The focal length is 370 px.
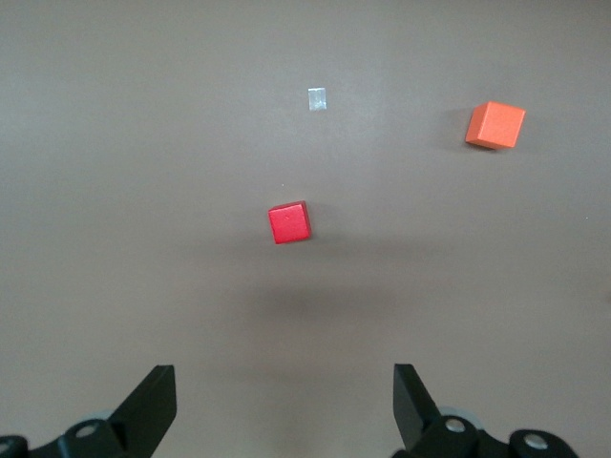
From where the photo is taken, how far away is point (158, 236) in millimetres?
573

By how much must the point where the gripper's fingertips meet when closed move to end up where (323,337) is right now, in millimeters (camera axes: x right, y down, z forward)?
(34, 104, 425)

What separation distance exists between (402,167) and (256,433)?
1.648 ft

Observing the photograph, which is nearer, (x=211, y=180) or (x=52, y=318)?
(x=211, y=180)

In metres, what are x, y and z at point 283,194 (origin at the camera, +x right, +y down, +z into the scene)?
(-0.038, -0.058, 0.551)

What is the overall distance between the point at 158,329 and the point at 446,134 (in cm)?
53.9

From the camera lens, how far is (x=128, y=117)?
542 mm

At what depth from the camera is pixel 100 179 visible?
56.1 centimetres

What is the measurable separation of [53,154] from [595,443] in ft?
3.19

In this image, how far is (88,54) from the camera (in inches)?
20.78

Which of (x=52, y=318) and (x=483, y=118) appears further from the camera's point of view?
(x=52, y=318)

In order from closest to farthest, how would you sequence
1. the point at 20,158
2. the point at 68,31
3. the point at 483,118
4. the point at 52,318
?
the point at 483,118 → the point at 68,31 → the point at 20,158 → the point at 52,318

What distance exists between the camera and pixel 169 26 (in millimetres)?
515

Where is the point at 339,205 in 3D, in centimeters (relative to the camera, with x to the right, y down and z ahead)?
(4.6, -4.1, 55.0)

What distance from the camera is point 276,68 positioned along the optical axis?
0.52 m

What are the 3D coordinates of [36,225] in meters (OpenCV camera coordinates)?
(-0.430, -0.012, 0.581)

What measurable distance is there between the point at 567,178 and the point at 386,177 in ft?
0.85

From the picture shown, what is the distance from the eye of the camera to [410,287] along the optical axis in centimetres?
56.7

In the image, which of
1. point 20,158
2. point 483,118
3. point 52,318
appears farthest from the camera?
point 52,318

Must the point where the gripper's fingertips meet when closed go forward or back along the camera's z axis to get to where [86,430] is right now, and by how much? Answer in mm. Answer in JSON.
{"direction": "back", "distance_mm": 61}

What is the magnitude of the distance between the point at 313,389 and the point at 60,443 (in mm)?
552

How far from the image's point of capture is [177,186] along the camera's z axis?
0.56 m

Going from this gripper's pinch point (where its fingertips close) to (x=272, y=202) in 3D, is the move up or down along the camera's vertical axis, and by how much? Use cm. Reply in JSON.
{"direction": "up", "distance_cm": 10.8}

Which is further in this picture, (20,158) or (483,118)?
(20,158)

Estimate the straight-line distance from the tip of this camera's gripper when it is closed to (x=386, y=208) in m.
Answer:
0.41

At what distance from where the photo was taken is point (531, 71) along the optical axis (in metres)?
0.50

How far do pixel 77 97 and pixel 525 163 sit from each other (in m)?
0.66
